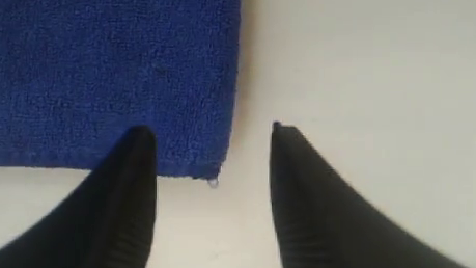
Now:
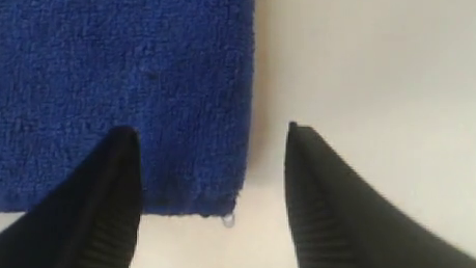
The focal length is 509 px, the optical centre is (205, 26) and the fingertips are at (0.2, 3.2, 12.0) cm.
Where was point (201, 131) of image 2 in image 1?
[195, 115]
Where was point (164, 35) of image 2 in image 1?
[171, 42]
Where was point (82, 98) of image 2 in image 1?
[108, 85]
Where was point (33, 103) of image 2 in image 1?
[71, 86]
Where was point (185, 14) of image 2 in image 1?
[187, 26]
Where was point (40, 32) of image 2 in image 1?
[80, 34]
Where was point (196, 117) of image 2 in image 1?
[192, 104]
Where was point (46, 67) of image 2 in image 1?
[82, 60]
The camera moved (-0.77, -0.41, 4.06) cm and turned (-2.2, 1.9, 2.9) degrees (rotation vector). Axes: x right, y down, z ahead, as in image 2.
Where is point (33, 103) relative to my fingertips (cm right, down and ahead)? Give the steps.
Same point in image 1: (71, 86)
Lens distortion: small
Corrected for the turn = (71, 86) rotated by (2.2, -1.9, -2.9) degrees = (56, 74)
Shift in y = 74 - 103 = -29 px
Pixels from centre = 74 - 26 = 48 px
Depth = (focal length * move down - pixels from centre * move ahead) / shift = (509 * (-0.41) - 48 * 4.06) / (-29) = (-208.69 - 194.88) / (-29) = -403.57 / (-29) = 13.9 cm
Right of the camera = (x - centre x) * depth / focal length = (33 - 205) * 13.9 / 509 = -4.7 cm
Down from the camera = (y - centre y) * depth / focal length = (103 - 26) * 13.9 / 509 = 2.1 cm
From the fingertips = (right, down, depth) - fingertips = (-4.7, 2.1, 13.9) - (0.2, 3.2, 12.0) = (-4.9, -1.1, 1.9) cm
If I closed now, would that point be between the fingertips? no
